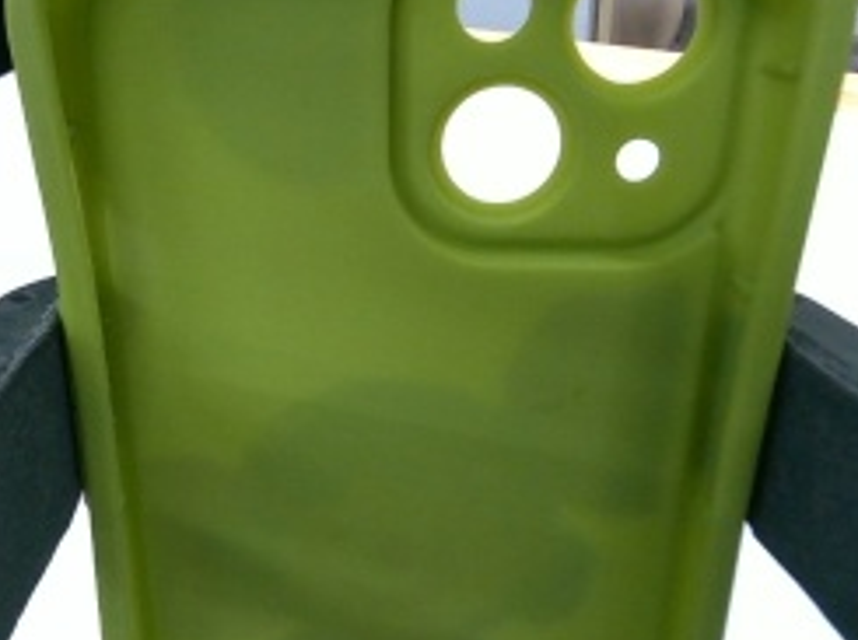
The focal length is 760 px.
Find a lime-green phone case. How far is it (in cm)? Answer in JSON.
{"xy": [411, 372], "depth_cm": 8.3}
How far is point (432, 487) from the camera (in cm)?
8.8
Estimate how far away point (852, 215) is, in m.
0.291
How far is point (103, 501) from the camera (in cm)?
8.4
